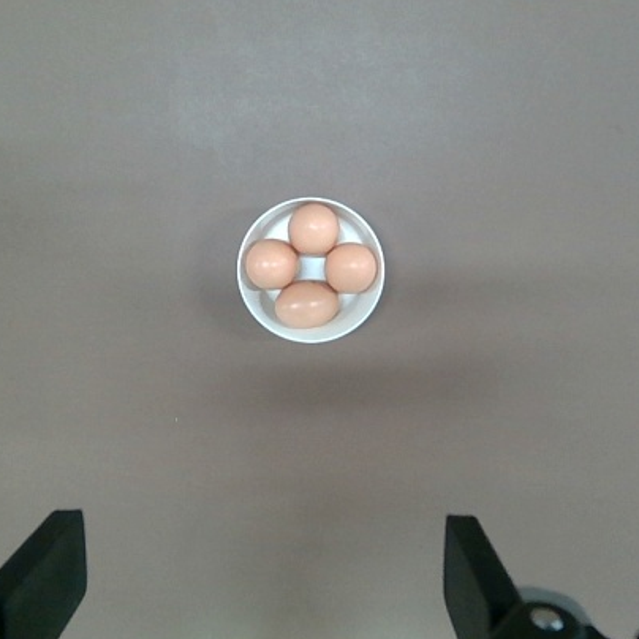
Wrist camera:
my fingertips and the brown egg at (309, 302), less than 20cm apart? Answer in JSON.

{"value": false}

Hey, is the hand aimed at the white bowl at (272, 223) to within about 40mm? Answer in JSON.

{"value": false}

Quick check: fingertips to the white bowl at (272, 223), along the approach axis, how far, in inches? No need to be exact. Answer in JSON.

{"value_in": 15}

